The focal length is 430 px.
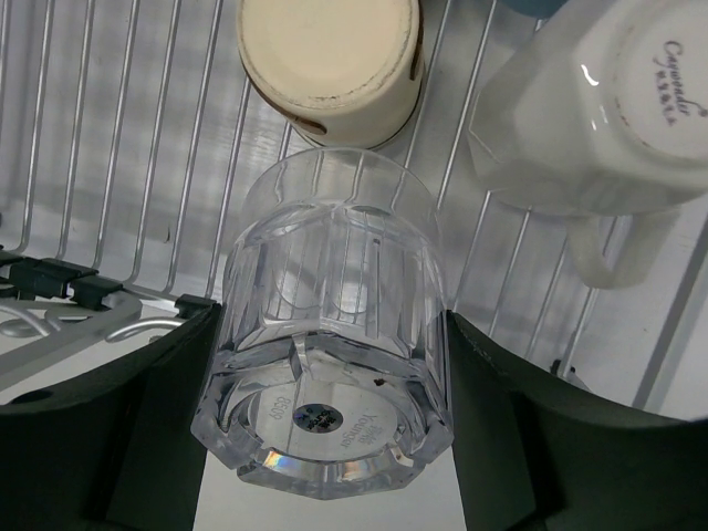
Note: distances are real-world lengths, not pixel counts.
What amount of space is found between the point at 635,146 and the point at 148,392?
0.448ft

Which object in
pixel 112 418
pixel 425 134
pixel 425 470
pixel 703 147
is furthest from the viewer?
pixel 425 470

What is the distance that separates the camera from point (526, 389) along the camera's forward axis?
3.23 inches

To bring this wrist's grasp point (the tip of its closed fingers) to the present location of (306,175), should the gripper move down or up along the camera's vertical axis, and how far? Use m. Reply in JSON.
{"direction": "up", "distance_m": 0.047}

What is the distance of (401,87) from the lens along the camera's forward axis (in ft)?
0.53

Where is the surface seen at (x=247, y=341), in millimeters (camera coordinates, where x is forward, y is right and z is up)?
(101, -25, -17)

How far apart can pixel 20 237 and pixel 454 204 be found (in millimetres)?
307

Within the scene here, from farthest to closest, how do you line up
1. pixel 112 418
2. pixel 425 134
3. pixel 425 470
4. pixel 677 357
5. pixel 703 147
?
pixel 425 470
pixel 425 134
pixel 677 357
pixel 703 147
pixel 112 418

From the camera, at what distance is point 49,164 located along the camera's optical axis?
29.7 centimetres

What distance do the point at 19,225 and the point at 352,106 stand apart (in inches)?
11.24

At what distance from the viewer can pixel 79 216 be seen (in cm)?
30.2

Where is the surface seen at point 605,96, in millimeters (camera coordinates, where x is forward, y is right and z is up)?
(116, 69, 47)

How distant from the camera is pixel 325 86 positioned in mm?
150

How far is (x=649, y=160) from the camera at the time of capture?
11.8 cm

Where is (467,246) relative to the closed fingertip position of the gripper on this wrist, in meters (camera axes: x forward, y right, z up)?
(0.134, 0.081, 0.032)

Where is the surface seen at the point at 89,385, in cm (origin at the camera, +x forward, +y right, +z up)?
(8.2, -5.0, -2.2)

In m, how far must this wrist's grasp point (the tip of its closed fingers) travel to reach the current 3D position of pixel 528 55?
0.11

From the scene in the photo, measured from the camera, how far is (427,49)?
0.866ft

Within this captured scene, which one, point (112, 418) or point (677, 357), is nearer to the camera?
point (112, 418)

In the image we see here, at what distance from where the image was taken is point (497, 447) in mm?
90

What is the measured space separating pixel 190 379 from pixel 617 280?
6.76 inches

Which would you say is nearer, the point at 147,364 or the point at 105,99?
the point at 147,364

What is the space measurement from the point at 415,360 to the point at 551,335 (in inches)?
8.75

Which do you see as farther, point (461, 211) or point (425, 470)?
point (425, 470)

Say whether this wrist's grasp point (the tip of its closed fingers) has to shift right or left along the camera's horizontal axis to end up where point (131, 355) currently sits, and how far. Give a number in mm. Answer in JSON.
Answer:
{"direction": "left", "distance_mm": 46}

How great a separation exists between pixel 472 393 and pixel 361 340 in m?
0.03

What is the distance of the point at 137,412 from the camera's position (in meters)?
0.08
